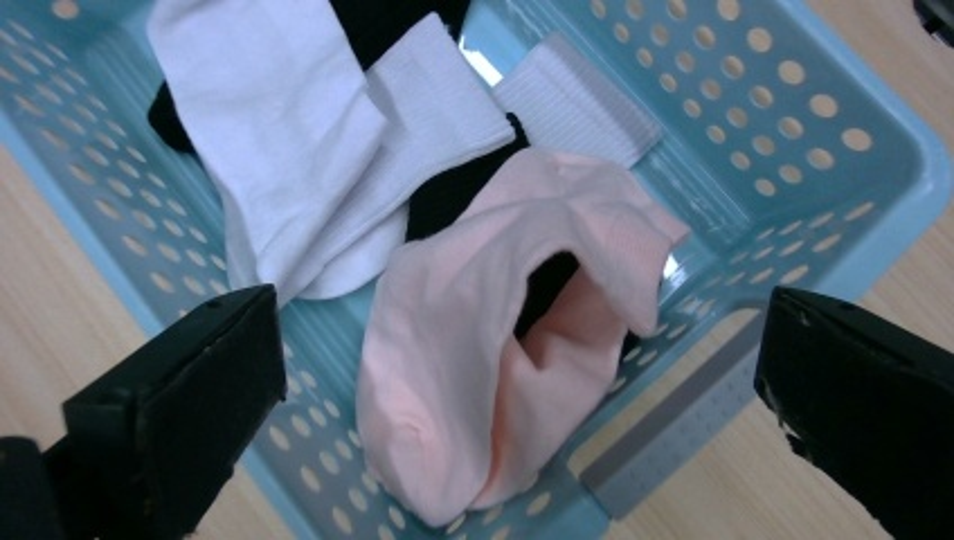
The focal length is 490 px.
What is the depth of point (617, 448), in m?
0.139
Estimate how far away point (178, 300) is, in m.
0.150
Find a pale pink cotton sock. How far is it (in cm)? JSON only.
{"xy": [428, 421], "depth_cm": 17.0}
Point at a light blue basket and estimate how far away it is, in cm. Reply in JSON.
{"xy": [799, 167], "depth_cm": 18.1}
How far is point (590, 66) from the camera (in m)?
0.223
